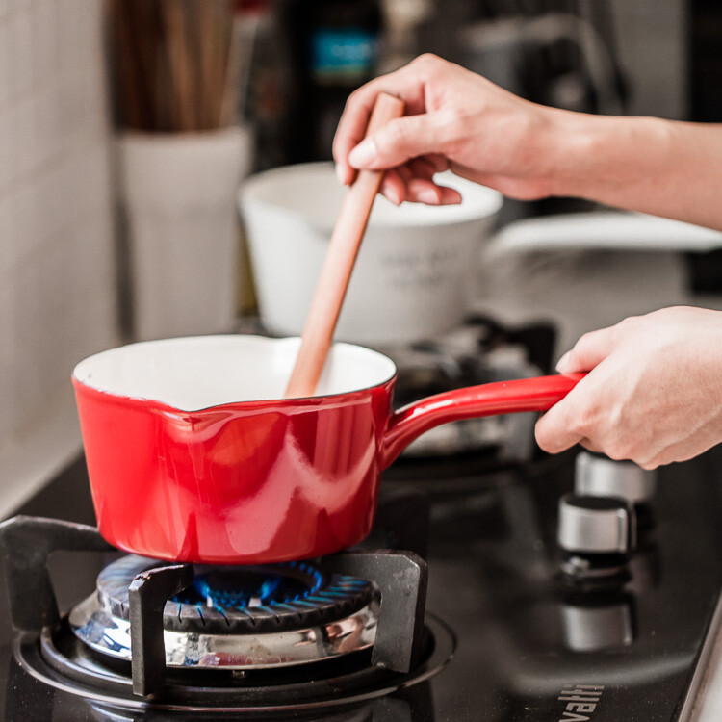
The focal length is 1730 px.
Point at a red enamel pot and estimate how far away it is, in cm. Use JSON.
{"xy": [254, 443], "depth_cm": 77.4}
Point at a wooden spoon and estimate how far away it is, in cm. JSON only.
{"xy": [338, 263], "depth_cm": 89.5}
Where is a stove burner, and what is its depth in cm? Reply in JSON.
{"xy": [237, 616], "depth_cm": 80.5}
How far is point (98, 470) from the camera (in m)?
0.805
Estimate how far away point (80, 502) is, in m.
1.039
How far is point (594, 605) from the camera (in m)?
0.919
